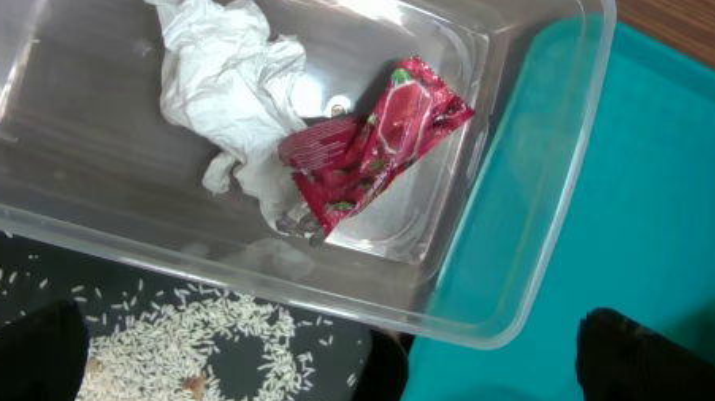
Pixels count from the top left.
Operator: Along the approach direction, how far is the red wrapper at pixel (x=349, y=154) past the fingertips?
(A) 19cm (B) 11cm (C) 7cm
Robot: (A) 19cm
Operator: The teal tray at pixel (x=707, y=189): left or right of the hand?
(A) left (B) right
Robot: (B) right
Operator: In which direction and by how much should the end effector translate sideways to align with the white tissue at pixel (x=229, y=72)?
(A) 5cm left (B) 5cm right
Robot: (A) 5cm left
Operator: Along the gripper's forward direction, how far do the fingertips have left to the teal tray at pixel (x=707, y=189)?
(A) 17cm (B) 63cm (C) 41cm (D) 26cm
Robot: (D) 26cm
Operator: remaining end effector advance to the white tissue at pixel (x=229, y=72)?
(A) 18cm (B) 39cm
Robot: (A) 18cm
